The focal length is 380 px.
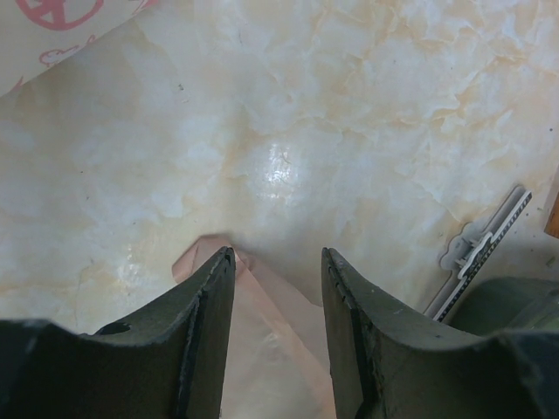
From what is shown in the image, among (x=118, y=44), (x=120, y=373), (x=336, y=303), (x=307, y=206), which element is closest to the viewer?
(x=120, y=373)

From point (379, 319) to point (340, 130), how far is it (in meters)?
0.183

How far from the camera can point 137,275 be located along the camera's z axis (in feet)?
0.751

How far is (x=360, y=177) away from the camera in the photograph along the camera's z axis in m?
0.264

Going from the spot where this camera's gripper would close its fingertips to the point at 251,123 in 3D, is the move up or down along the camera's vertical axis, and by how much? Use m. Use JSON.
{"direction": "up", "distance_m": 0.070}

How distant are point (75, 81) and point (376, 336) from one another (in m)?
0.187

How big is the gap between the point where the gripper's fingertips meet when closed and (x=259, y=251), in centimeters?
10.7

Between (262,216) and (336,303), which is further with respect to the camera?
(262,216)

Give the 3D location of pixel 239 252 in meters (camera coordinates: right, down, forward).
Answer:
(-0.026, 0.028, 0.243)

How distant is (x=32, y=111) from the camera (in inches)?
7.19

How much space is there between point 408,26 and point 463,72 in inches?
2.31

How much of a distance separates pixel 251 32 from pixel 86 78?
9.0 centimetres

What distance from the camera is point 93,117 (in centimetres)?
19.3

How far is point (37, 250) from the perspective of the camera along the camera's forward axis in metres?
0.204

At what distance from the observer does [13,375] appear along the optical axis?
0.102ft

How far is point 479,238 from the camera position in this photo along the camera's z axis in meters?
0.324

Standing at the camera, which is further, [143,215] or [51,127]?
[143,215]

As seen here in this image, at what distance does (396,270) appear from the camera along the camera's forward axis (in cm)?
30.6

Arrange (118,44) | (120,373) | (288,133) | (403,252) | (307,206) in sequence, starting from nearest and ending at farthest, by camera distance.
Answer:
(120,373)
(118,44)
(288,133)
(307,206)
(403,252)

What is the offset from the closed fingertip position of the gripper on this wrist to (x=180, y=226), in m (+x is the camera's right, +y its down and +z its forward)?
(-0.059, -0.009, 0.080)

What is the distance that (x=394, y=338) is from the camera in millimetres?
65

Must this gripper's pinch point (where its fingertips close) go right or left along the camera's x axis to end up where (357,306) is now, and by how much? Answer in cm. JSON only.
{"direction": "right", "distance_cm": 1.9}

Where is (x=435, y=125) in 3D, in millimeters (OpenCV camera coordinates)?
(113, -61, 273)

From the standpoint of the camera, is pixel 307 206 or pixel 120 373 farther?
pixel 307 206

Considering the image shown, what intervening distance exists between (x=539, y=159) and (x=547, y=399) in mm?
361

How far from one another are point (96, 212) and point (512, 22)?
0.307 m

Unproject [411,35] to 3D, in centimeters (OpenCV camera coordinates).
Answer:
(8.6, -11.3, 24.3)
